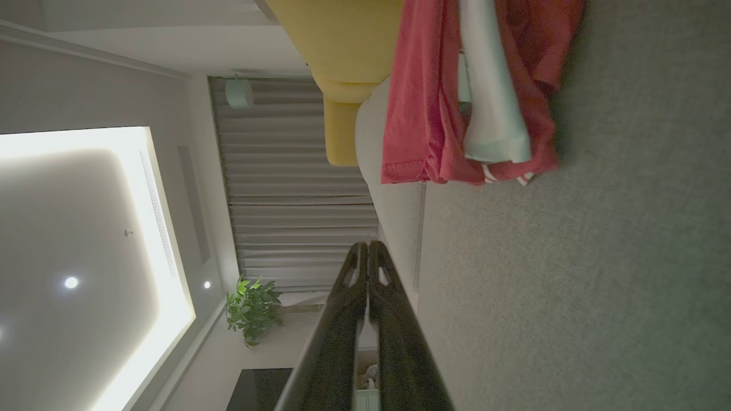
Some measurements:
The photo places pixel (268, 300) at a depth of 3.42 m.
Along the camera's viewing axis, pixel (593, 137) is 0.12 m out.
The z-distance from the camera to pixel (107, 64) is 2.14 m.
